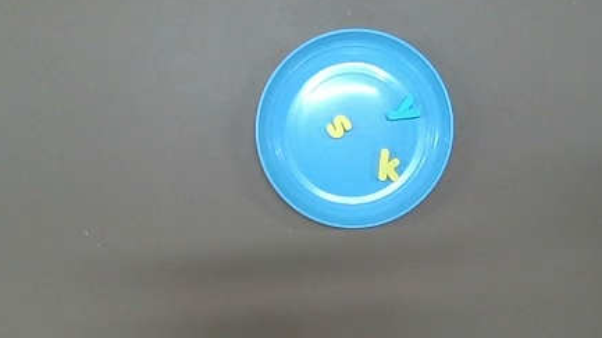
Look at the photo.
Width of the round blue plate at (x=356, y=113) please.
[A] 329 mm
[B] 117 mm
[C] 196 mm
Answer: C
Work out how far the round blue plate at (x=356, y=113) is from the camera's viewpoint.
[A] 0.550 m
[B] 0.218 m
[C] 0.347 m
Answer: A
